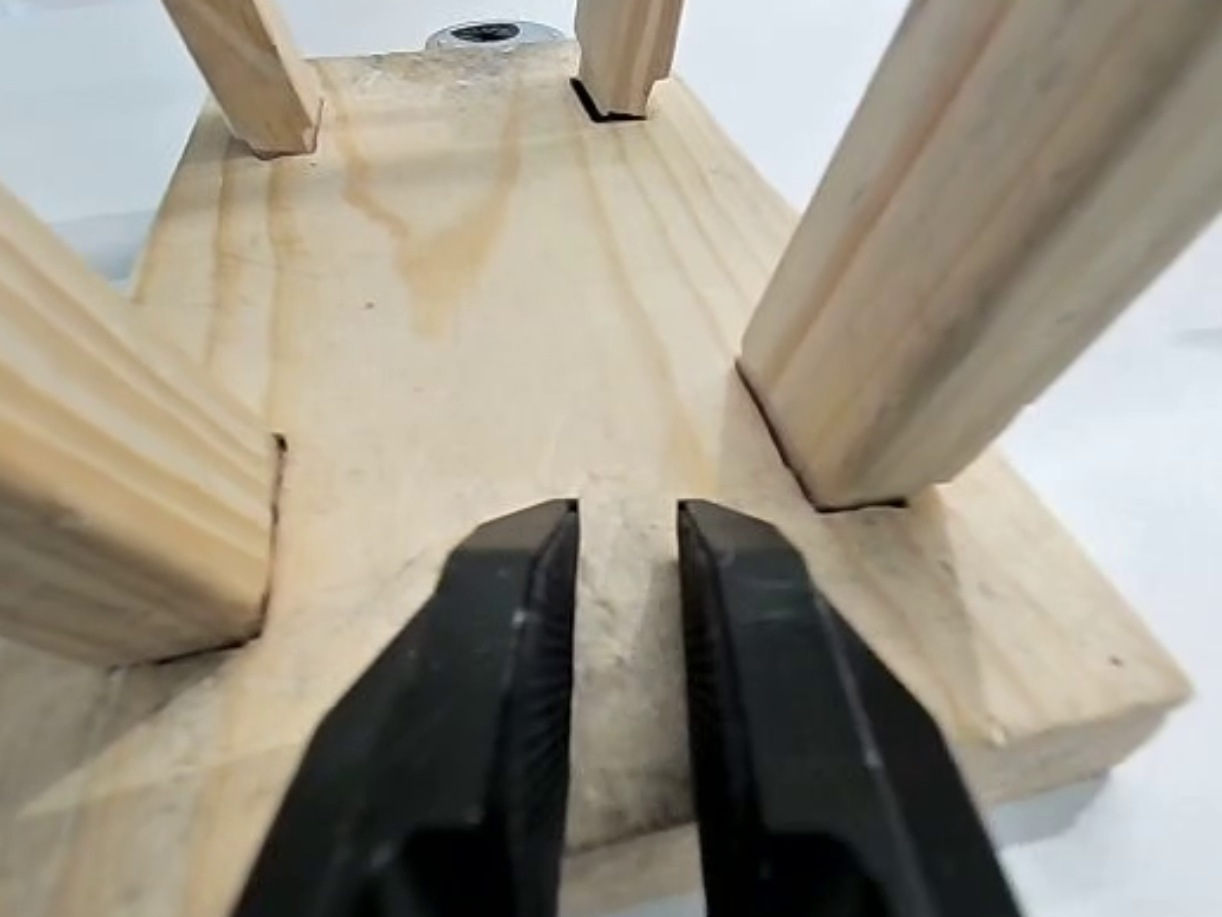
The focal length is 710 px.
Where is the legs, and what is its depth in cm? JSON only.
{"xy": [1029, 161], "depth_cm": 7.2}
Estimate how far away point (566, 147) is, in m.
0.19
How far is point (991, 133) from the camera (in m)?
0.08
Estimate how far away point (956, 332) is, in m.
0.09
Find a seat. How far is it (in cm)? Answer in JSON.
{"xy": [436, 256], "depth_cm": 15.7}
